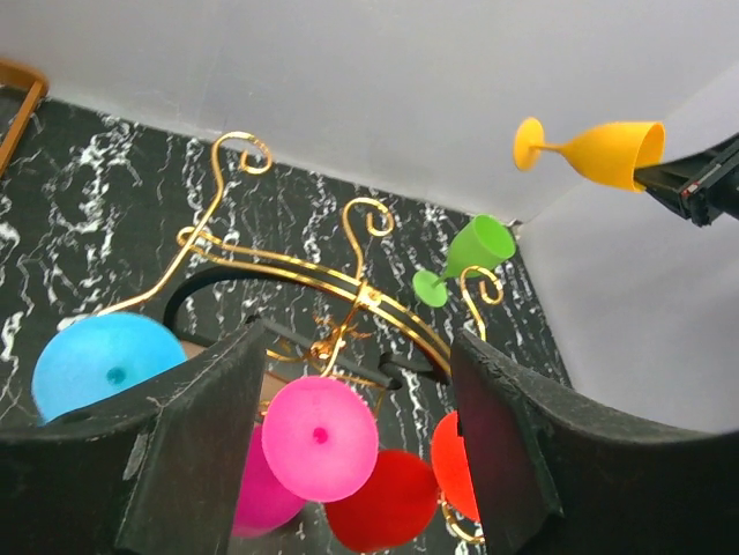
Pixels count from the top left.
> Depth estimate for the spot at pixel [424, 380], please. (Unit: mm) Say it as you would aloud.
Six hundred ninety-six millimetres.
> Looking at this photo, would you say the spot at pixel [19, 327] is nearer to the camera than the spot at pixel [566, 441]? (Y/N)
N.
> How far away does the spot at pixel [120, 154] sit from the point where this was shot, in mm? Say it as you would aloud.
Six hundred thirty millimetres.
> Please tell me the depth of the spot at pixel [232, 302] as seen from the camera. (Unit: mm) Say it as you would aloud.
Five hundred ninety-nine millimetres.
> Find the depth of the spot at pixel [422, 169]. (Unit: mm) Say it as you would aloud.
Eight hundred ninety-five millimetres.
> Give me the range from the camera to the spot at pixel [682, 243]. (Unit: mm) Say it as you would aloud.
Seven hundred eighty millimetres.
